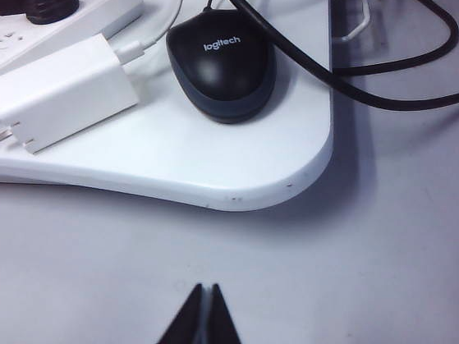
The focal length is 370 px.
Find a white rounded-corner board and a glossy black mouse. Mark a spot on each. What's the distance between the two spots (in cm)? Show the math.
White rounded-corner board: at (244, 172), depth: about 18.0 cm
Glossy black mouse: at (222, 65), depth: about 19.5 cm
Offset in the image plane: about 5.6 cm
Depth offset = 19.5 - 18.0 = 1.5 cm
Total distance = sqrt(offset in the image plane^2 + depth offset^2) = sqrt(5.6^2 + 1.5^2) = 5.8 cm
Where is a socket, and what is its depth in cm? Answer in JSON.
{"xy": [5, 43], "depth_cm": 24.6}
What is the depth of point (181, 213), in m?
0.238
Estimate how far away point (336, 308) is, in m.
0.185
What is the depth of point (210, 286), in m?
0.200
